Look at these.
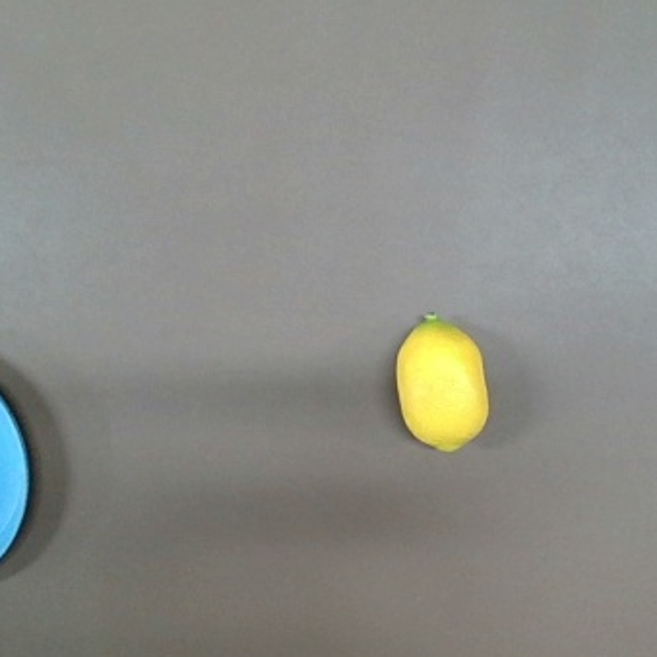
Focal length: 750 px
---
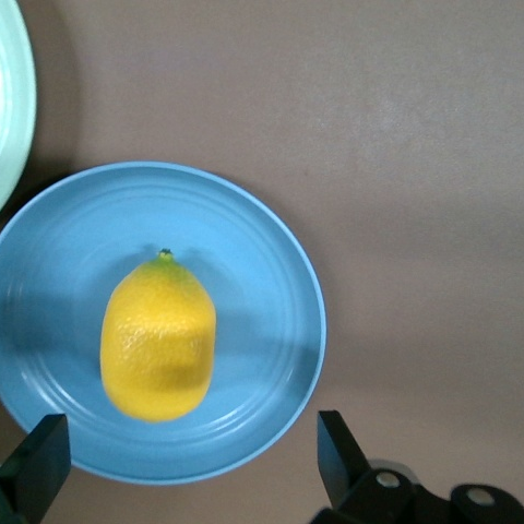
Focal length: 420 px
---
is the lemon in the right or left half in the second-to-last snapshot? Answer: right
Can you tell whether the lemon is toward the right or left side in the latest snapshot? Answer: left
